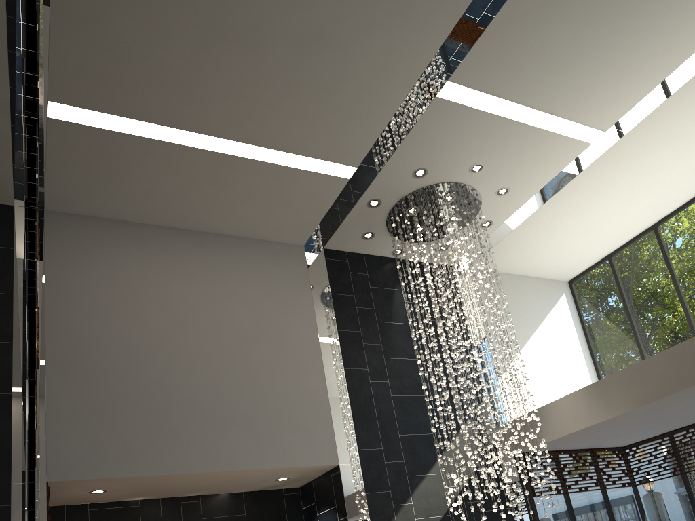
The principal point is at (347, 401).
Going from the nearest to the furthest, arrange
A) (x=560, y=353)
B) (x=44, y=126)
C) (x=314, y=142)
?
(x=44, y=126), (x=314, y=142), (x=560, y=353)

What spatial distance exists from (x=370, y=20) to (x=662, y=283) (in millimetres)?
6330

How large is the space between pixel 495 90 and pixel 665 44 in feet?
5.55

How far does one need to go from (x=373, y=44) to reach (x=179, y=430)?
4.28 metres

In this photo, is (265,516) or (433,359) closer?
(433,359)

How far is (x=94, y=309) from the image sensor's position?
6492 millimetres

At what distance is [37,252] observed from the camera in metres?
6.42

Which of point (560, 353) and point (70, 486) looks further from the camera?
point (560, 353)

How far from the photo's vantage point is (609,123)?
22.3 ft

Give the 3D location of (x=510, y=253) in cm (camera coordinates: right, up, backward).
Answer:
(259, 235, -930)

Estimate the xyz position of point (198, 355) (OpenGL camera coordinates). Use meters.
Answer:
(-1.75, 0.53, -6.86)

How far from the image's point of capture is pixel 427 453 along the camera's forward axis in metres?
7.88

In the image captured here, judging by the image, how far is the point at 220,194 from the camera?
6861 mm

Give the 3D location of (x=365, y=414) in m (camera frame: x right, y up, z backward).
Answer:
(0.23, -0.17, -7.64)

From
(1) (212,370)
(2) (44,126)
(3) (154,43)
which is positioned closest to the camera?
(3) (154,43)

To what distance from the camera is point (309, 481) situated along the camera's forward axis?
26.1ft

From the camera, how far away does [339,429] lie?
7381 mm

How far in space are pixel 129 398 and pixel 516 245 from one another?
243 inches

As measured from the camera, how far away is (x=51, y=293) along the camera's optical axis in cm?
634

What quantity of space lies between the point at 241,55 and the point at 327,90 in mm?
907

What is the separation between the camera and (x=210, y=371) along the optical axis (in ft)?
22.5

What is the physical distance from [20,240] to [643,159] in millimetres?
7597
